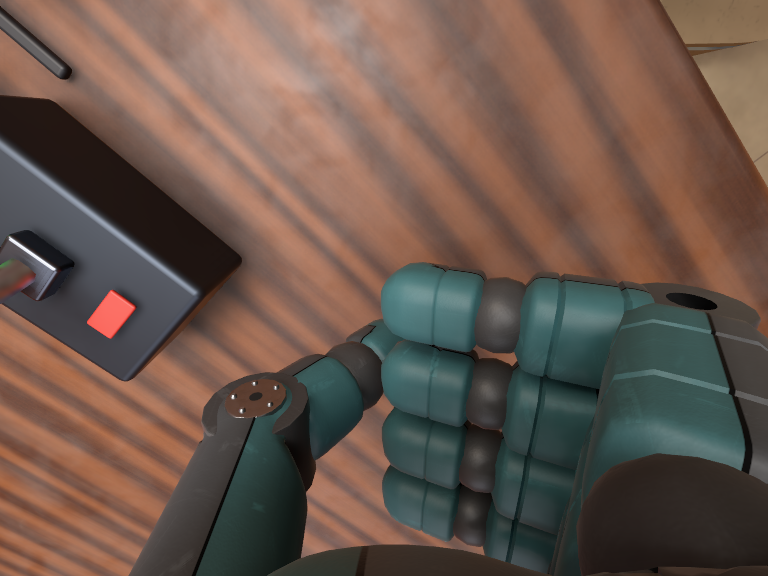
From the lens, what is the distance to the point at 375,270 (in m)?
0.287

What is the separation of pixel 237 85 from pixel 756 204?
37.0 cm

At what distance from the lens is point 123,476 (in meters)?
0.387

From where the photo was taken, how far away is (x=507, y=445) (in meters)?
0.111

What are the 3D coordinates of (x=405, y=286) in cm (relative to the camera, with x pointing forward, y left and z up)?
(10.6, -0.6, 0.0)

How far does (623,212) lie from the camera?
0.870ft

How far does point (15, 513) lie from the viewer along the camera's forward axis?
16.33 inches

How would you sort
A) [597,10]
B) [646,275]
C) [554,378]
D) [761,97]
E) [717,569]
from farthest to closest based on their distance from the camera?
[761,97] → [646,275] → [597,10] → [554,378] → [717,569]

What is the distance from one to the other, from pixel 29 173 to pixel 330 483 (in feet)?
1.163

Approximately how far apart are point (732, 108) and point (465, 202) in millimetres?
1130

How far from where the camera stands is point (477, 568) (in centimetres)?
3.3

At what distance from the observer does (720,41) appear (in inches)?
27.79

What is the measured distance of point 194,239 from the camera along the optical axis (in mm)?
250

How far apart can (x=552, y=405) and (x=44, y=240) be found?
268 mm

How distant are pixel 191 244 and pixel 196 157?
63 millimetres

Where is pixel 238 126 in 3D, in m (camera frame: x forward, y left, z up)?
(0.247, 0.099, 0.109)

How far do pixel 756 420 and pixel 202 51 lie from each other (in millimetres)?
296

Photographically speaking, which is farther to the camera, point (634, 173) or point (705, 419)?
point (634, 173)

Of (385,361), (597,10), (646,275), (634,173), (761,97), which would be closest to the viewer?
(385,361)

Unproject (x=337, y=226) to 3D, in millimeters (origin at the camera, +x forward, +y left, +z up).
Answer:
(273, 35, 46)

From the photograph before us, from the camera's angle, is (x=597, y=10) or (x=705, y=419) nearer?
(x=705, y=419)

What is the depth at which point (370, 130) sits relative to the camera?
24.6cm
